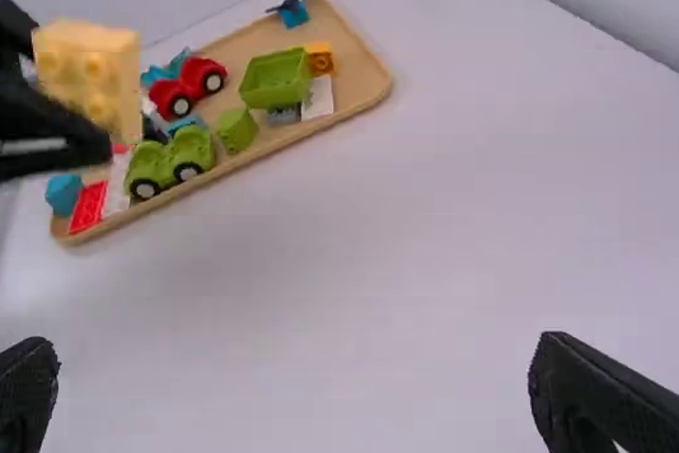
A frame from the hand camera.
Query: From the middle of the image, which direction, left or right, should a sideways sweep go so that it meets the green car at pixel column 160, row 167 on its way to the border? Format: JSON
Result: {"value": "left"}
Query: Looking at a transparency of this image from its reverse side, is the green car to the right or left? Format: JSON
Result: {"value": "right"}
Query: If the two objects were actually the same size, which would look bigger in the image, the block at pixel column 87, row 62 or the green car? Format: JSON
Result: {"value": "the block"}
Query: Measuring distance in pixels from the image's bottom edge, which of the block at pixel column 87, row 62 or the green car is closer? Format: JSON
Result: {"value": "the green car"}
